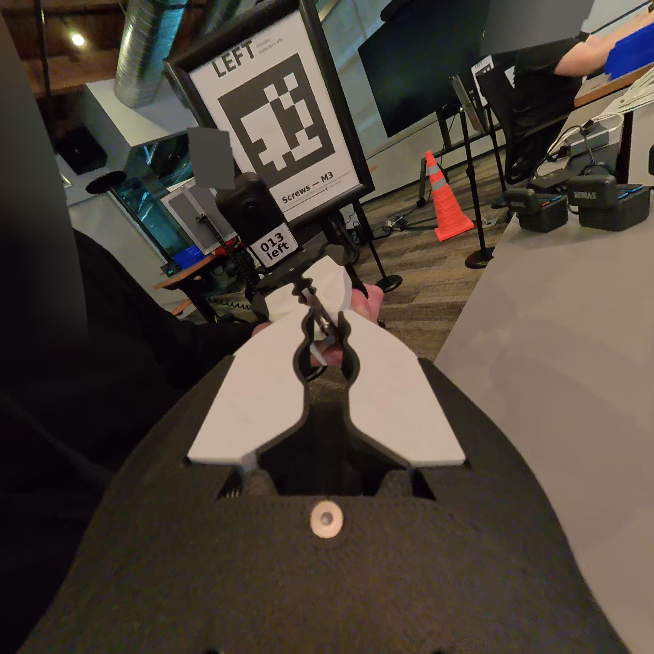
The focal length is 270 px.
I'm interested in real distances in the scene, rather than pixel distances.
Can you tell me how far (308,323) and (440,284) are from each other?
1961mm

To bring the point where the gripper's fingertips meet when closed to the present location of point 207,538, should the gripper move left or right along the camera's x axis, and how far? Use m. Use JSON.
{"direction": "left", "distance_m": 0.021}

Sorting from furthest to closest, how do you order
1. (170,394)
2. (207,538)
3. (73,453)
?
(170,394), (73,453), (207,538)

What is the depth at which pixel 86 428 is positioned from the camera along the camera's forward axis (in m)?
0.232

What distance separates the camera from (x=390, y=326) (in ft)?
5.783

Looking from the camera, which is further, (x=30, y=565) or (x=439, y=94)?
(x=439, y=94)

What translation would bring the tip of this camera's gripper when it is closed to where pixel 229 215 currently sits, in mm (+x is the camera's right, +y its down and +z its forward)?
(-83, -86, 86)

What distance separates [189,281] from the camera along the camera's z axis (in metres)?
1.870

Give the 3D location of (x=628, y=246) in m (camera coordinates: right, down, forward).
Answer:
(0.413, -0.110, 0.376)

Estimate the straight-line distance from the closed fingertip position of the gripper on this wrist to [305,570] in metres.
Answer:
0.111

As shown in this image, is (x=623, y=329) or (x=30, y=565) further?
(x=623, y=329)

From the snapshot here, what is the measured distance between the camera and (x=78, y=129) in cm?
396.0

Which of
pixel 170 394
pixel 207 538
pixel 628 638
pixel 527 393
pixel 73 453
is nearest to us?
pixel 207 538

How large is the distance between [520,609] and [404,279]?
2.277 m

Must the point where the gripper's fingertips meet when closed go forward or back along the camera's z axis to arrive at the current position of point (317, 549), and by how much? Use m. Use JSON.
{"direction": "back", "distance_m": 0.098}

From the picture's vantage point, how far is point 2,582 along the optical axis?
163 mm

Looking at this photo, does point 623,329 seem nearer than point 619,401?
No

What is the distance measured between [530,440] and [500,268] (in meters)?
0.332

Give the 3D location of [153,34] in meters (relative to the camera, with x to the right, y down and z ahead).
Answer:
(-1.768, -2.975, 2.795)

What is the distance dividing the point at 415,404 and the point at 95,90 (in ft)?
17.544

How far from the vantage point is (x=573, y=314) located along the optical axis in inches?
12.78

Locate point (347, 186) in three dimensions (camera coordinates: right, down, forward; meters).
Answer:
(0.041, -0.279, 0.546)

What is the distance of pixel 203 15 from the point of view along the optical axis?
314.9 centimetres

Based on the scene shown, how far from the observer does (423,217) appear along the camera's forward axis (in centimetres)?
328.1

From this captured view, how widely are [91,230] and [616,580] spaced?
222.83 inches

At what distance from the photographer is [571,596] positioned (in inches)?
1.77

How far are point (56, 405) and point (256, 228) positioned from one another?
0.218 meters
